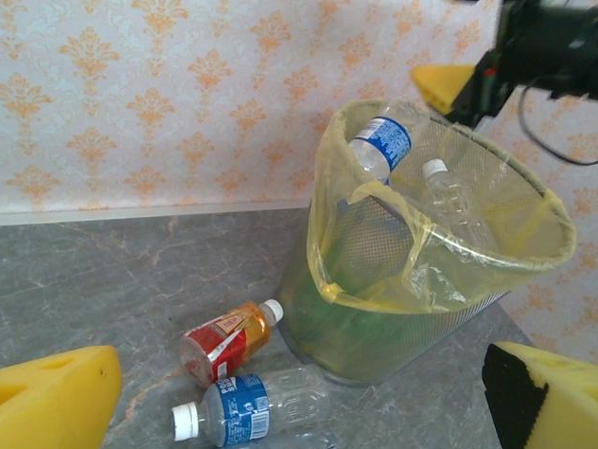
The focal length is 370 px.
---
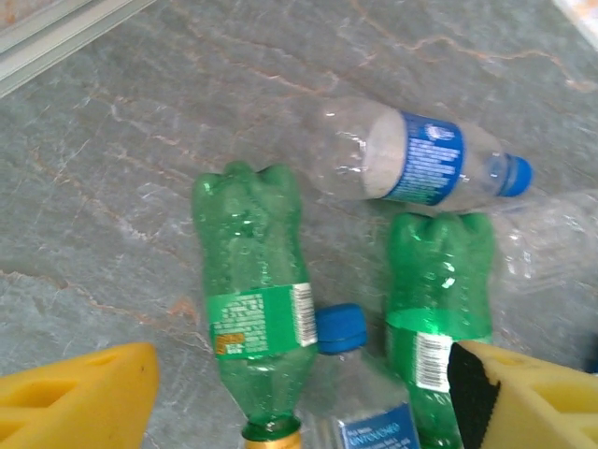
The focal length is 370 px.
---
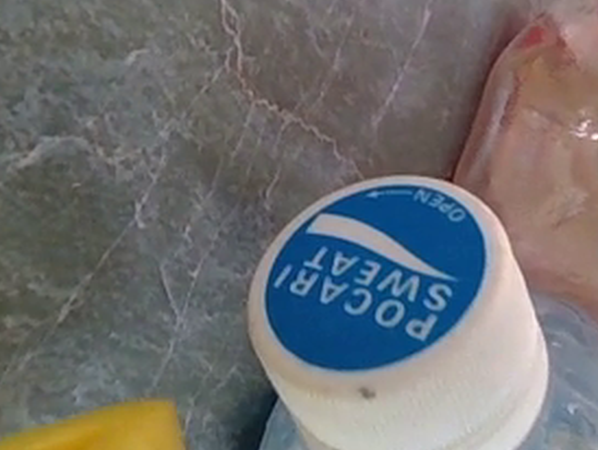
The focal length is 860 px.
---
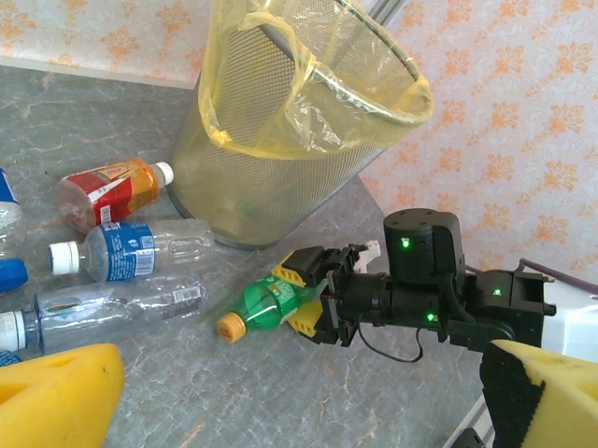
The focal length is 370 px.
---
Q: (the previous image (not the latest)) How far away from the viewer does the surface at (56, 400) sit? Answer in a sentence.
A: The scene depth at the surface at (56, 400) is 0.109 m.
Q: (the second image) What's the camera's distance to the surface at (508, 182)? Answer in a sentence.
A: In camera coordinates, the surface at (508, 182) has a depth of 0.252 m.
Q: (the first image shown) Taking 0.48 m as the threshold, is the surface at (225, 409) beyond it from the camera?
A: no
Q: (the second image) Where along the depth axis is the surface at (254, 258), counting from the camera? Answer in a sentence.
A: From the look of it, the surface at (254, 258) is 0.185 m from the camera.
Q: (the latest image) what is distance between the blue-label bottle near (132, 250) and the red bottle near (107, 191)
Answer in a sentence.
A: The direct distance between the blue-label bottle near (132, 250) and the red bottle near (107, 191) works out to 0.073 m.
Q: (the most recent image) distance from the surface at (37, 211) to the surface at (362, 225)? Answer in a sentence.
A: The surface at (37, 211) and the surface at (362, 225) sit about 0.528 m from each other.
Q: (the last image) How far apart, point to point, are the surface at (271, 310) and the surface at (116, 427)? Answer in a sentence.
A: The distance from the surface at (271, 310) to the surface at (116, 427) is 0.183 m.
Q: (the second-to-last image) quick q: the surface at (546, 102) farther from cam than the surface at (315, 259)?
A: yes
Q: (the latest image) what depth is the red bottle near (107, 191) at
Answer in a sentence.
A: The scene depth at the red bottle near (107, 191) is 0.385 m.
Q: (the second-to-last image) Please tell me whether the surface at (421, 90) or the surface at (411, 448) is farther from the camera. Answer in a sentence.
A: Depth comparison of the surface at (421, 90) and the surface at (411, 448): the farther is the surface at (421, 90).
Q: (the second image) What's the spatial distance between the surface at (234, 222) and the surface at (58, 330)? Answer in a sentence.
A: The distance separating the surface at (234, 222) and the surface at (58, 330) is roughly 0.123 m.
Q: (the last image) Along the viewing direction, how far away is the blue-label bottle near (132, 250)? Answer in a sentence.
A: The distance from the camera to the blue-label bottle near (132, 250) is 0.364 m.
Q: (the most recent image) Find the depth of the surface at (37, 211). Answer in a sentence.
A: The surface at (37, 211) has a depth from the camera of 0.396 m.
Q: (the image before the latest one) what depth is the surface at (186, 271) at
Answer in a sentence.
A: From where the picture was taken, the surface at (186, 271) is about 0.118 m away.
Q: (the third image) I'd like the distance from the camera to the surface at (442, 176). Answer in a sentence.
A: The scene depth at the surface at (442, 176) is 0.158 m.
